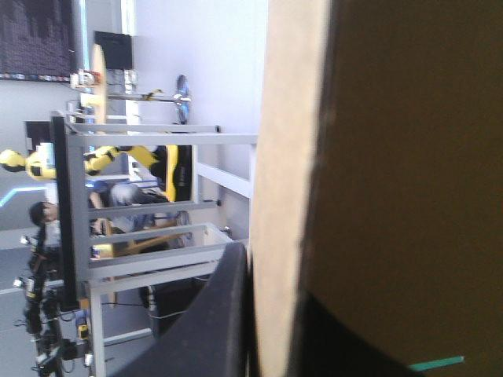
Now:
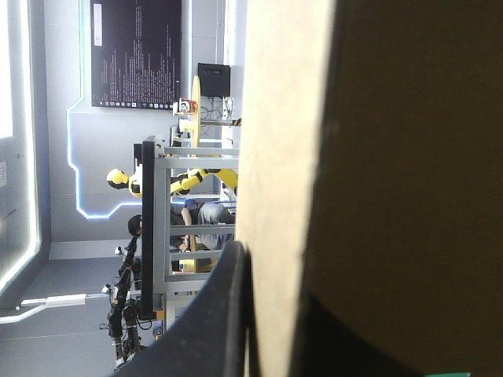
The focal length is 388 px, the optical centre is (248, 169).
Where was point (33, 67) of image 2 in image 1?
out of view
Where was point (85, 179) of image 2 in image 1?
out of view
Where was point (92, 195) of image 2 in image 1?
out of view
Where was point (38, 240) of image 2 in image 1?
out of view
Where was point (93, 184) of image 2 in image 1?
out of view
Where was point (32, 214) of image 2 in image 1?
out of view
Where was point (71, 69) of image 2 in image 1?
out of view
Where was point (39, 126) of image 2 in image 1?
out of view
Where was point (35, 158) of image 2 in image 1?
out of view
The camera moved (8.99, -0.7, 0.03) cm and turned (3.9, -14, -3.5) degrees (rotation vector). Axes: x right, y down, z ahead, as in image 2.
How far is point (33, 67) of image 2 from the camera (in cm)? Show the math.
Same point in image 1: out of view, so can't triangulate
Estimated depth ≈ 395.3 cm
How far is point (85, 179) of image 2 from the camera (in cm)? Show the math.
Same point in image 1: out of view, so can't triangulate
Estimated depth ≈ 429.8 cm
